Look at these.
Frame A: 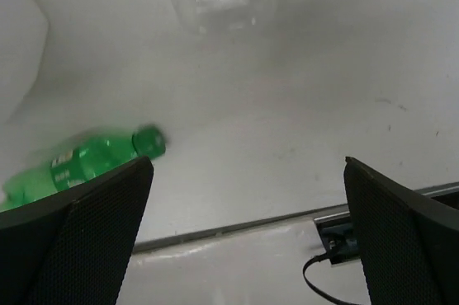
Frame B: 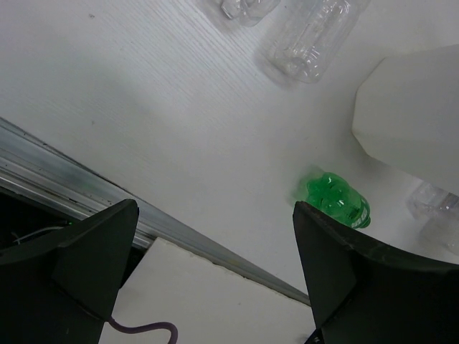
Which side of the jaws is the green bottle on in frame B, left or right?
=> Right.
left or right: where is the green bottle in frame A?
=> Left.
